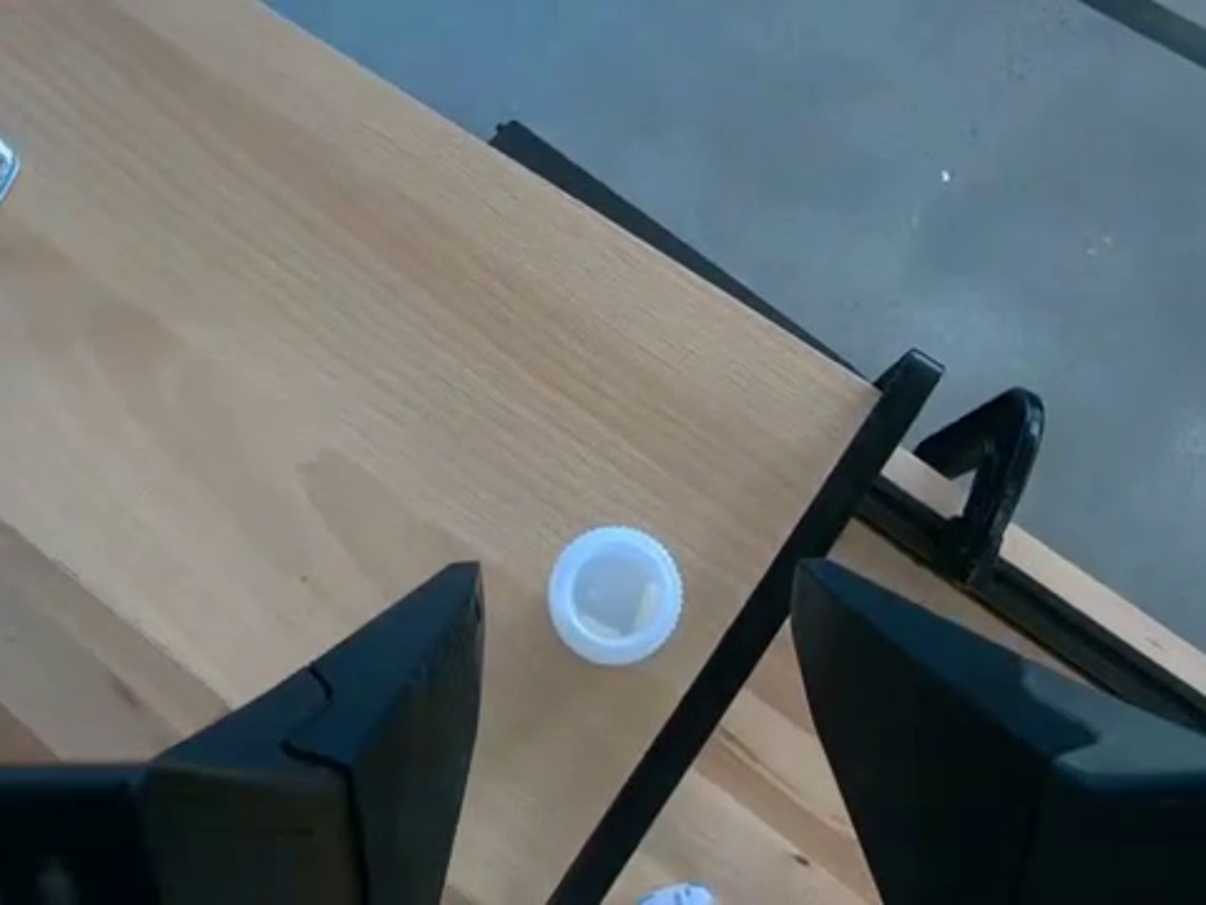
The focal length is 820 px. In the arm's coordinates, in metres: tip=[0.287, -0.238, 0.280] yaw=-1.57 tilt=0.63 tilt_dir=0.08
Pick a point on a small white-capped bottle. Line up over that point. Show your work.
Small white-capped bottle: at (614, 597)
Where the gripper would land: (639, 629)
Error right in the image ≈ -0.006 m
Error up in the image ≈ 0.007 m
Image right, in the arm's axes = (cos(yaw), sin(yaw)) = (cos(-1.57), sin(-1.57)) = (0.001, -1.000)
Image up, in the arm's axes = (-sin(yaw), cos(yaw)) = (1.000, 0.001)
Move = error right · image right + error up · image up = -0.006 · (0.001, -1.000) + 0.007 · (1.000, 0.001) = (0.007, 0.006) m
Goal = tip + move = (0.287, -0.238) + (0.007, 0.006) = (0.294, -0.232) m
Length of the move = √(0.007² + 0.006²) = 0.009 m
Lined up already (within 0.02 m)? 0.009 < 0.02, so yes
